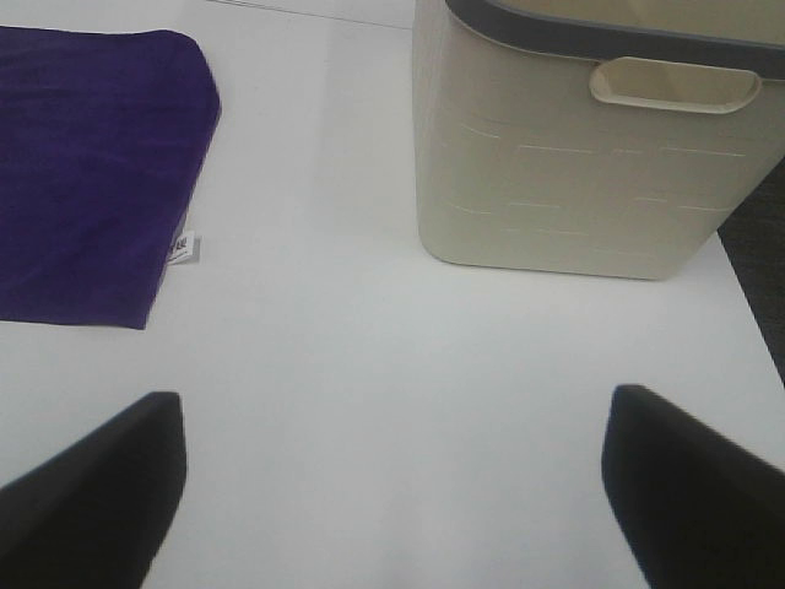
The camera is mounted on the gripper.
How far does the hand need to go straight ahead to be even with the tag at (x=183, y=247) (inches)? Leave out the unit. 13
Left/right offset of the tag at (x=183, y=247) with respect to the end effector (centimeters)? left: 15
